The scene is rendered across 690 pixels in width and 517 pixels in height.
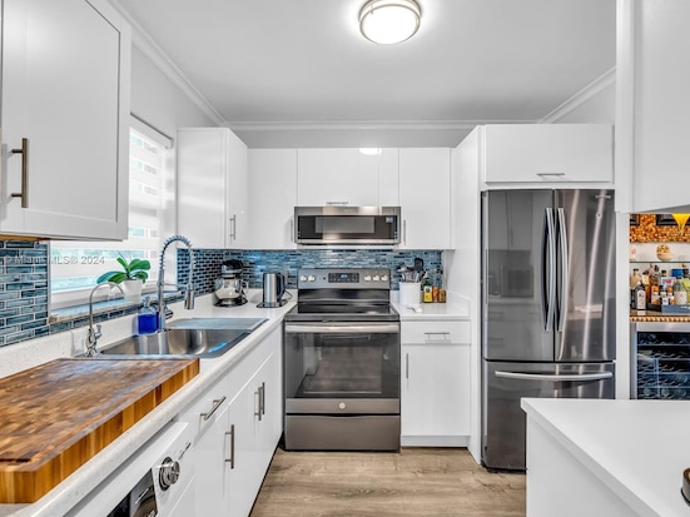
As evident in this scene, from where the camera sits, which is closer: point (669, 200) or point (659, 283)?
point (669, 200)

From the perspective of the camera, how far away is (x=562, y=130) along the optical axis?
2447mm

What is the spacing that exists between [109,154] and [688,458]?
1.68 m

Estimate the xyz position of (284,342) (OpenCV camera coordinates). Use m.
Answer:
(-0.40, 0.56, 2.67)

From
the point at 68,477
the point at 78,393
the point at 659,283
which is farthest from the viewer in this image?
the point at 659,283

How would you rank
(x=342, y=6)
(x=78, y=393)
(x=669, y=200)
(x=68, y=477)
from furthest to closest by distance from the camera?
(x=342, y=6), (x=78, y=393), (x=68, y=477), (x=669, y=200)

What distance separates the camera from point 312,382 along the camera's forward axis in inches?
105

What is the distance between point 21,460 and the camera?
2.15 ft

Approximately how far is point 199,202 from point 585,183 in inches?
95.3

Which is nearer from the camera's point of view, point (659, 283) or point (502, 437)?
point (502, 437)

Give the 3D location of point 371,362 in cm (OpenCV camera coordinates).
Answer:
(18, 69, 267)

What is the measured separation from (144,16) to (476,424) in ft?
9.62

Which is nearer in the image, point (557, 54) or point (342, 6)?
point (342, 6)

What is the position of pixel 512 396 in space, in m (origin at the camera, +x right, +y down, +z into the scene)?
(1.02, 0.84, 2.44)

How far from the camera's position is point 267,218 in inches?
123

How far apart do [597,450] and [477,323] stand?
5.72ft

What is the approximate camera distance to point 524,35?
6.95 ft

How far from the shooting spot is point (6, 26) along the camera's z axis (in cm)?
91

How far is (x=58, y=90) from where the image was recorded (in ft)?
3.53

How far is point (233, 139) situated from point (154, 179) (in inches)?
23.5

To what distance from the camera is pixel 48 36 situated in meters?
1.04

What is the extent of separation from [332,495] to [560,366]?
4.98ft

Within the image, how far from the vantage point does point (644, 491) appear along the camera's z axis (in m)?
0.67
